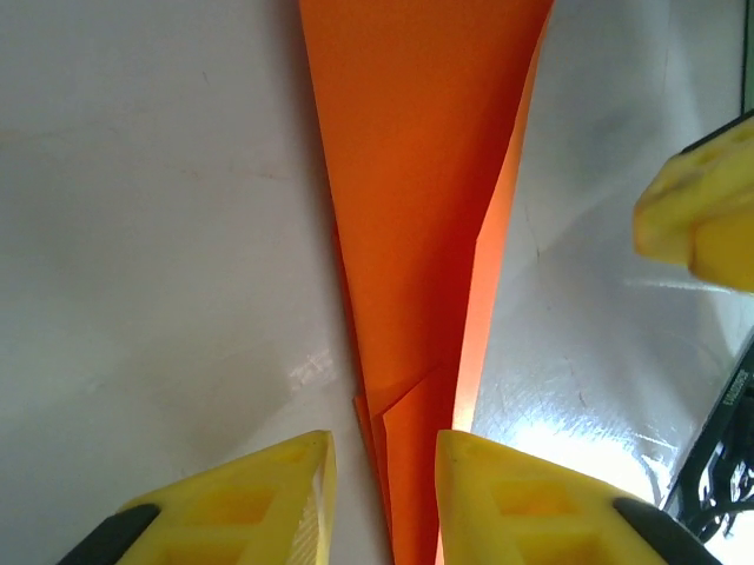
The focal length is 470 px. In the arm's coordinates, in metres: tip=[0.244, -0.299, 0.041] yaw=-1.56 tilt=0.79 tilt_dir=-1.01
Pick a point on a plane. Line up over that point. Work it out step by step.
Plane: pixel (412, 212)
Spot straight below the gripper: (317, 420)
Error right in the image ≈ 0.025 m
Error up in the image ≈ 0.051 m
Image right, in the arm's axes = (cos(yaw), sin(yaw)) = (cos(-1.56), sin(-1.56)) = (0.011, -1.000)
Image up, in the arm's axes = (-sin(yaw), cos(yaw)) = (1.000, 0.011)
Move = error right × image right + error up × image up = 0.025 × (0.011, -1.000) + 0.051 × (1.000, 0.011) = (0.051, -0.024) m
Goal = tip + move = (0.244, -0.299) + (0.051, -0.024) = (0.295, -0.323) m
Distance to move = √(0.051² + (-0.024)²) = 0.056 m
Lined up before moving (within 0.02 m)? 0.056 ≥ 0.02, so no
